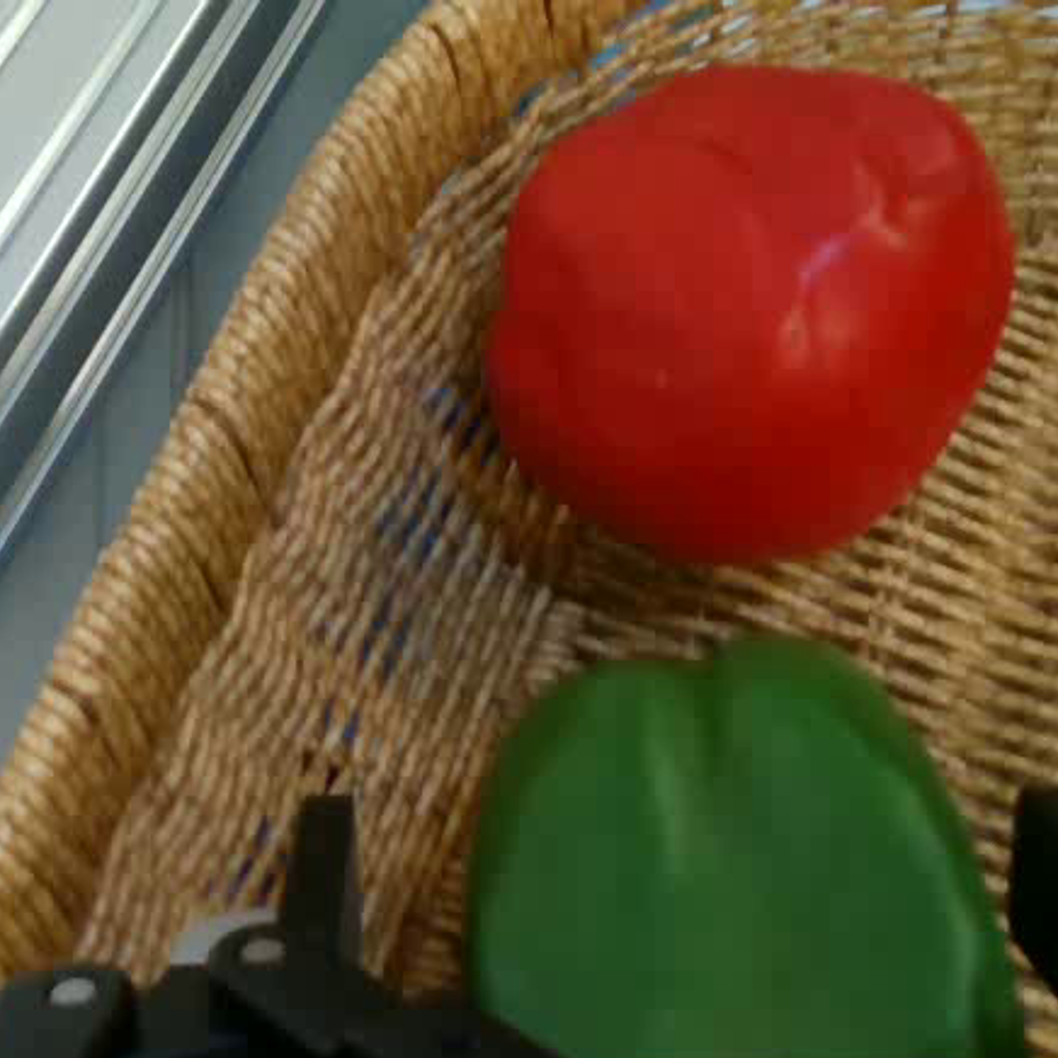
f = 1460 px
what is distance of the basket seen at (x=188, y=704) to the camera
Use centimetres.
20 centimetres from the camera.
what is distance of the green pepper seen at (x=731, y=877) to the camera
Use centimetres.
17 centimetres from the camera.
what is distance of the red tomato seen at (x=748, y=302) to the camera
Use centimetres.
20 centimetres from the camera.
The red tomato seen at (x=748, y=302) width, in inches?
Approximately 3 inches.
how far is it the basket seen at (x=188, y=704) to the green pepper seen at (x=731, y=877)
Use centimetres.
Roughly 8 centimetres in a straight line.
